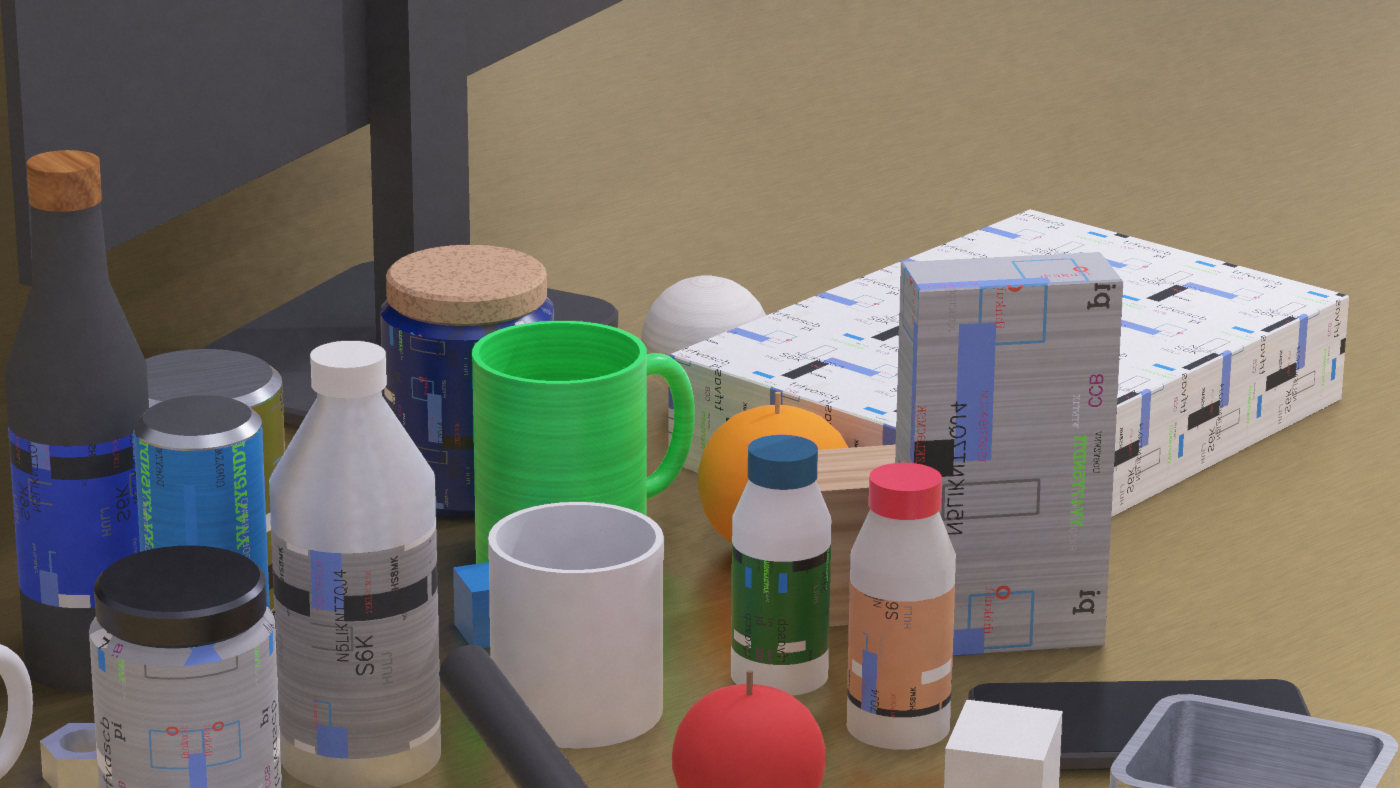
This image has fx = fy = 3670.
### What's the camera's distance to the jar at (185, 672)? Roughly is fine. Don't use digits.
One hundred thirty-seven centimetres.

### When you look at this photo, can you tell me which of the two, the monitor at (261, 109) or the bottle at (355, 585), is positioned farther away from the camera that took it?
The monitor.

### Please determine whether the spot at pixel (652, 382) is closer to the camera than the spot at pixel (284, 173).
Yes.

